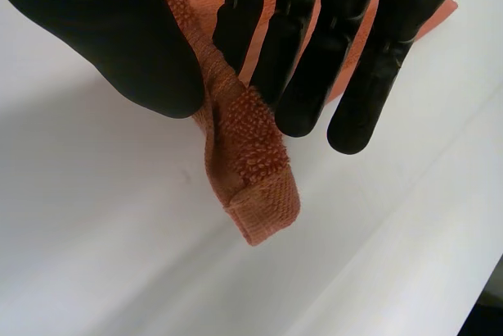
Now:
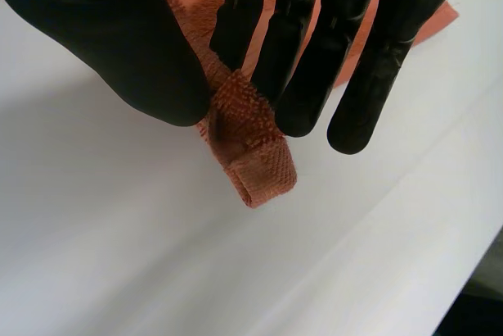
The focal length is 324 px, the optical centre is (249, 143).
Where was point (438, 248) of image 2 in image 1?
[432, 290]
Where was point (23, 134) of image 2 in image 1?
out of view
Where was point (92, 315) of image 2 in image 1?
out of view
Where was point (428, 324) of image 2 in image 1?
out of view
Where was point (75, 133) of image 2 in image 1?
[6, 204]
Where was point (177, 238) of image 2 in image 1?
[128, 312]
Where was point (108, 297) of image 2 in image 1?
out of view
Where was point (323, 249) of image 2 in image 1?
[299, 307]
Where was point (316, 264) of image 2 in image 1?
[291, 325]
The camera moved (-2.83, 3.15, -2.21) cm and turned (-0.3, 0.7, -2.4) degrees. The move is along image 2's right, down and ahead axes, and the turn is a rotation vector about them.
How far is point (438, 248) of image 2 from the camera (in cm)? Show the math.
Same point in image 1: (432, 290)
Lens distortion: small
Corrected for the turn = (432, 290) rotated by (0.3, -0.7, 2.4) degrees = (420, 294)
Parallax in y = 294 − 248 = 46 px
Pixels from centre = 294 − 143 = 151 px
Depth = (focal length × move down − pixels from centre × move ahead) ÷ parallax = (324 × 3.15 − 151 × (-2.21)) ÷ 46 = (1020.6 − (-333.71)) ÷ 46 = 1354.31 ÷ 46 = 29.4 cm
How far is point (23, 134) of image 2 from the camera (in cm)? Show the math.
Same point in image 1: out of view, so can't triangulate
Estimated depth ≈ 17.8 cm
